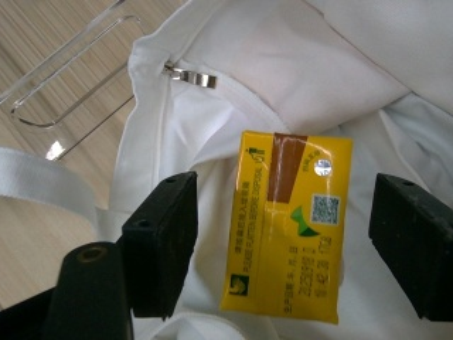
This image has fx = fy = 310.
- Pushing the white cloth bag near (x=418, y=77) from its right side in the image, would it travel toward the edge or the middle of the photo?
- The middle
- If the image centre were the origin and the x-axis pointed right, would the white cloth bag near (x=418, y=77)'s x value be positive or negative?
- Positive
